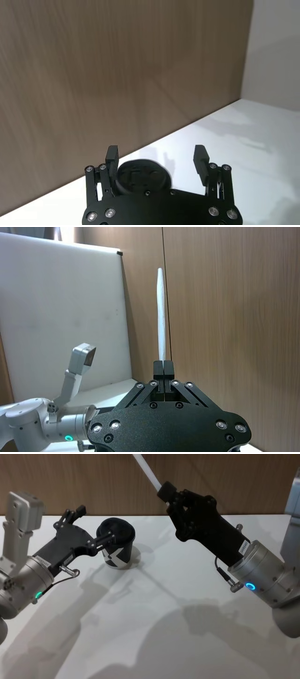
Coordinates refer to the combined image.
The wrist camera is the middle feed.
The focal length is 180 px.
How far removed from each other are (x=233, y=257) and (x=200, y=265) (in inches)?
3.95

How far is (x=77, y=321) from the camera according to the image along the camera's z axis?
2.657ft

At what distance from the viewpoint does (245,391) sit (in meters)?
0.461

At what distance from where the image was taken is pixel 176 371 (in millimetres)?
679

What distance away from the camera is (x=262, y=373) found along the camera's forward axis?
0.419 meters

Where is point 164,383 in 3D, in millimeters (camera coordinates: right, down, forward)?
(12, 39, 161)

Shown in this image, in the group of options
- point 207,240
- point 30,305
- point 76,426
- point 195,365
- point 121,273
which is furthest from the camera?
point 121,273

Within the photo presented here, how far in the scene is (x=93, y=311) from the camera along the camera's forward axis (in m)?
0.845

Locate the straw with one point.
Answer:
[162,315]

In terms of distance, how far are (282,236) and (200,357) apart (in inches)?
13.74

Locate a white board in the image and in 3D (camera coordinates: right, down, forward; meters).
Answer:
(56, 297), at (-0.389, -0.173, 0.754)

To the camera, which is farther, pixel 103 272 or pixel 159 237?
pixel 103 272

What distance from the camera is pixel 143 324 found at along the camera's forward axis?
820 mm

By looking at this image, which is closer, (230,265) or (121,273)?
(230,265)

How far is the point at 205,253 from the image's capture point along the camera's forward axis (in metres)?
0.486

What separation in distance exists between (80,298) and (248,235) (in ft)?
2.191

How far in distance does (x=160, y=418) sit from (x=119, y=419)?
0.025m

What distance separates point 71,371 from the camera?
0.281 metres

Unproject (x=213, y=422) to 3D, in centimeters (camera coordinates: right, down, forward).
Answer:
(3.7, 4.9, 10.7)
